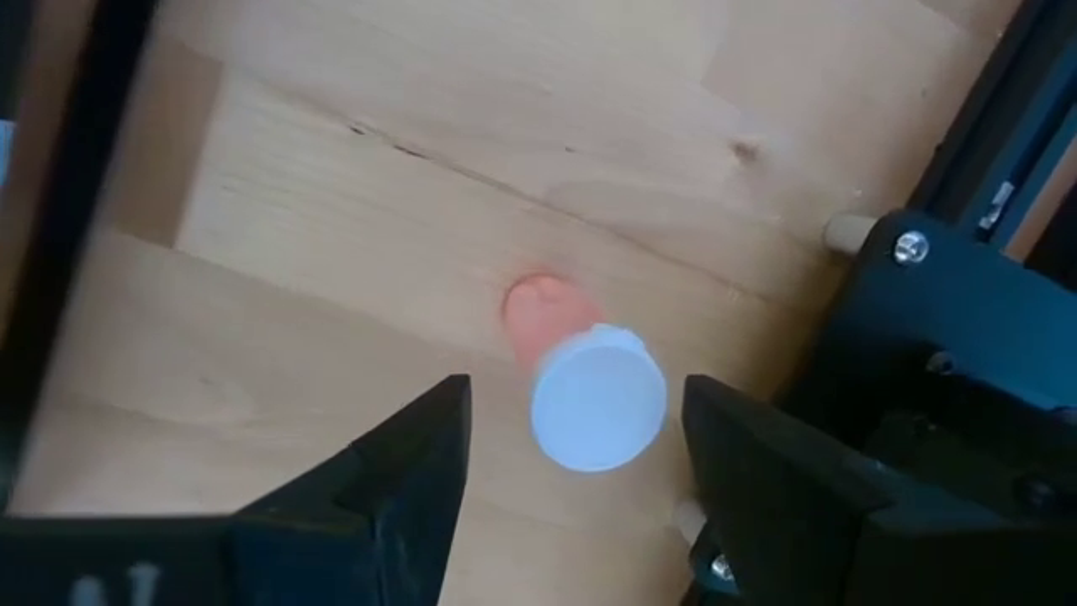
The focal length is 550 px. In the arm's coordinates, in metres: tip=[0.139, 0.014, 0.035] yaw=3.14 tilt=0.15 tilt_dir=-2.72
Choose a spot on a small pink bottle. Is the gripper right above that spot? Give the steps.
Small pink bottle: at (586, 391)
Going straight down, the gripper lands at: (591, 392)
Offset right in the picture ≈ -0.002 m
Offset up in the picture ≈ 0.004 m
Picture right, in the arm's axes = (cos(yaw), sin(yaw)) = (cos(3.14), sin(3.14)) = (-1.000, 0.002)
Picture up, in the arm's axes = (-sin(yaw), cos(yaw)) = (-0.002, -1.000)
Move = offset right × picture right + offset up × picture up = -0.002 × (-1.000, 0.002) + 0.004 × (-0.002, -1.000) = (0.002, -0.004) m
New position = tip + move = (0.139, 0.014) + (0.002, -0.004) = (0.141, 0.010) m
Length of the move = √(0.002² + (-0.004)²) = 0.004 m
Lined up (within 0.02 m)? 0.004 < 0.02, so yes
